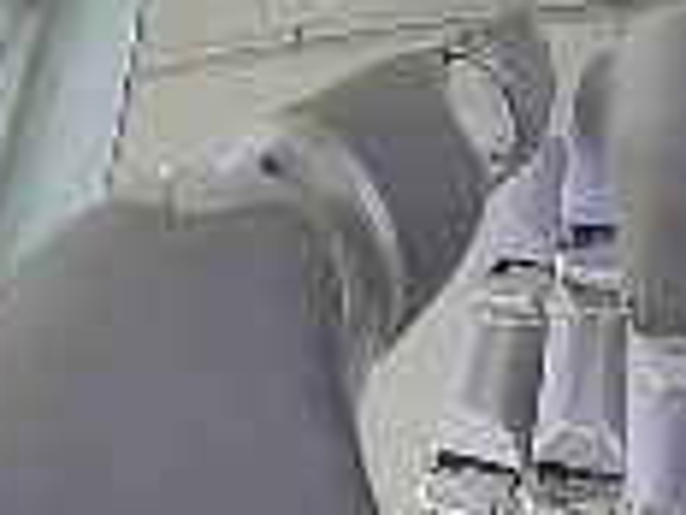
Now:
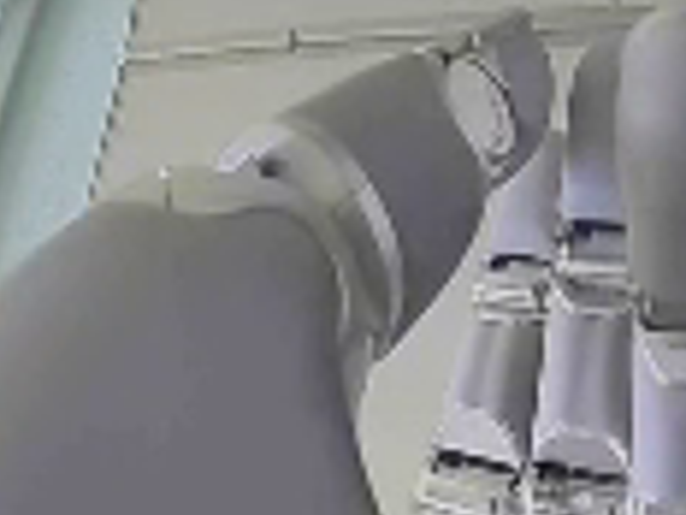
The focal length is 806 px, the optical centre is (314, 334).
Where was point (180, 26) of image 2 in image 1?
[185, 33]
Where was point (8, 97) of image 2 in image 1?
[17, 115]
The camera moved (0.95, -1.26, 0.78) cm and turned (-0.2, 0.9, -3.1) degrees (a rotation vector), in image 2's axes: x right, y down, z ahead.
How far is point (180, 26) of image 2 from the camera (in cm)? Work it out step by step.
Same point in image 1: (185, 33)
Lens distortion: too large to triangulate
Estimated depth ≈ 139.8 cm
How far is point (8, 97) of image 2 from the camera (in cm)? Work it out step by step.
Same point in image 1: (17, 115)
Lens distortion: too large to triangulate
Estimated depth ≈ 177.3 cm
